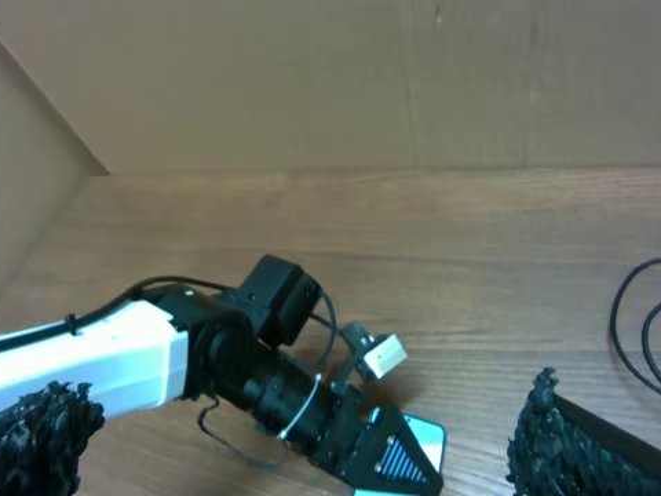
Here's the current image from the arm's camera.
Prompt: For the phone @ (427,426), what's the left/right correction for the gripper, in m? Roughly is fine. Tell me briefly.
Response: I'd say 0.12 metres right.

Prompt: vertical distance from gripper axis to the phone @ (427,426) (gripper frame), in m? Roughly is fine. Tell me briefly.
Response: 0.27 metres down relative to the gripper axis.

Prompt: Distance the end effector must still advance to draw even with the phone @ (427,426), in m? Roughly is fine. Tell me briefly.
Response: 0.26 metres more.

